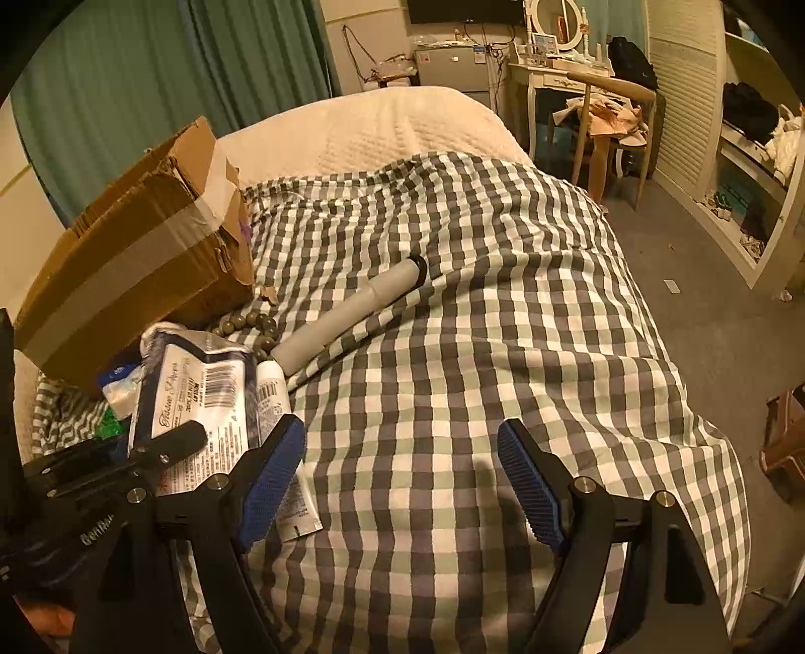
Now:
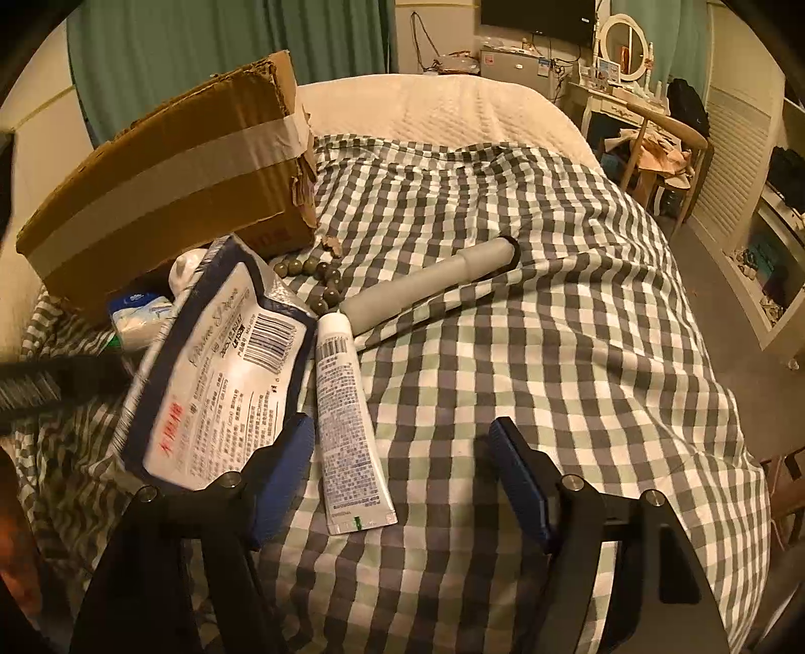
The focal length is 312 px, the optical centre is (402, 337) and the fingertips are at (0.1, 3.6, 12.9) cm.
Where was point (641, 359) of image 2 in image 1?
[548, 354]
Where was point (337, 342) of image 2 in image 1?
[269, 387]
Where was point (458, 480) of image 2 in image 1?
[362, 491]
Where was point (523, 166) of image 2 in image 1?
[432, 176]
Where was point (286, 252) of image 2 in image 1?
[232, 308]
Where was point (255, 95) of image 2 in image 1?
[165, 190]
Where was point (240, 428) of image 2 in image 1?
[215, 456]
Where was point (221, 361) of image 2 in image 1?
[189, 415]
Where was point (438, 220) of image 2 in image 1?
[356, 251]
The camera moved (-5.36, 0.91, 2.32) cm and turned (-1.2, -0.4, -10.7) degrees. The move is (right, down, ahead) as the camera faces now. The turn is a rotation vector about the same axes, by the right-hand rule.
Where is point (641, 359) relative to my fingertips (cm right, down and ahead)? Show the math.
Same point in image 1: (548, 354)
Lens distortion: too large to triangulate
Depth ≈ 13.3 cm
Right of the camera ≈ 13.1 cm
Down from the camera ≈ 1.2 cm
Offset = (right, down, depth) − fingertips = (13.1, 1.2, 13.3) − (0.1, 3.6, 12.9) = (13.0, -2.4, 0.4) cm
Between the fingers? no
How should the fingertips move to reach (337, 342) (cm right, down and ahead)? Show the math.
Same point in image 1: (269, 387)
Lens distortion: too large to triangulate
Depth ≈ 16.2 cm
Right of the camera = (x − centre x) × depth / focal length = (337 − 402) × 16.2 / 312 = -3.4 cm
Down from the camera = (y − centre y) × depth / focal length = (342 − 337) × 16.2 / 312 = 0.3 cm
Offset = (right, down, depth) − fingertips = (-3.4, 0.3, 16.2) − (0.1, 3.6, 12.9) = (-3.5, -3.3, 3.3) cm
Between the fingers? no
